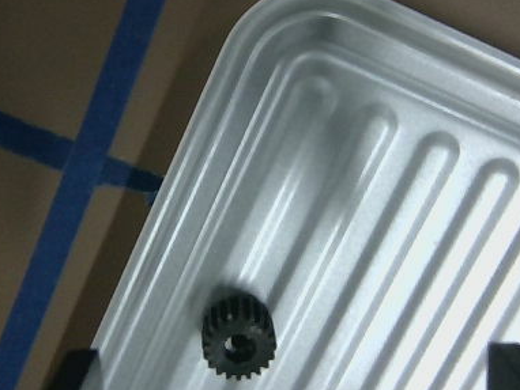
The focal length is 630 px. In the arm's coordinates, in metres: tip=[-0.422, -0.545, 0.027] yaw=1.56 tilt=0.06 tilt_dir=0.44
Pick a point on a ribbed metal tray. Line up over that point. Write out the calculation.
Ribbed metal tray: pixel (424, 200)
Spot straight below the gripper: (282, 315)
Error right in the picture ≈ 0.042 m
Error up in the picture ≈ 0.034 m
Picture right, in the arm's axes = (cos(yaw), sin(yaw)) = (cos(1.56), sin(1.56)) = (0.011, 1.000)
Picture up, in the arm's axes = (-sin(yaw), cos(yaw)) = (-1.000, 0.011)
Move = error right * picture right + error up * picture up = 0.042 * (0.011, 1.000) + 0.034 * (-1.000, 0.011) = (-0.034, 0.042) m
Target = tip + move = (-0.422, -0.545) + (-0.034, 0.042) = (-0.456, -0.503) m
Length of the move = sqrt((-0.034)^2 + 0.042^2) = 0.054 m
Lined up already (within 0.02 m)? 0.054 >= 0.02, so no
